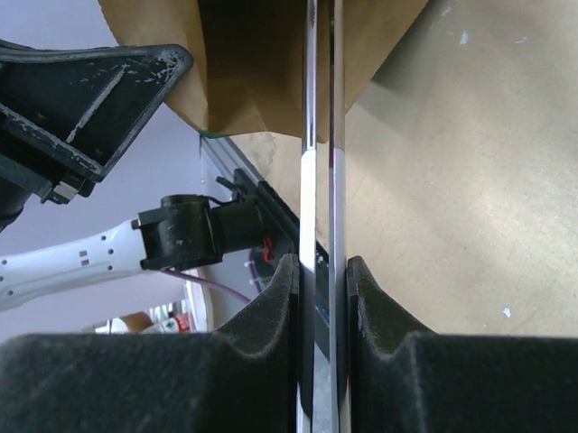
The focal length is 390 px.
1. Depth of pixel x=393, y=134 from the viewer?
The camera is 28.6cm from pixel x=393, y=134.
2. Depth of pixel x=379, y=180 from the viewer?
The camera is 31.0cm from pixel x=379, y=180.
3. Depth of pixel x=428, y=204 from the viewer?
The camera is 26.5cm from pixel x=428, y=204.
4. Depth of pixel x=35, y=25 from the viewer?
The camera is 55.8cm from pixel x=35, y=25.
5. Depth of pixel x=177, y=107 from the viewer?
The camera is 23.1cm from pixel x=177, y=107.
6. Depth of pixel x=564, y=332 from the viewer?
The camera is 19.0cm from pixel x=564, y=332.
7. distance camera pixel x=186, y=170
It's about 78.6cm away.
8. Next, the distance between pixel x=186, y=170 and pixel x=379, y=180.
Best guess: 55.0cm.
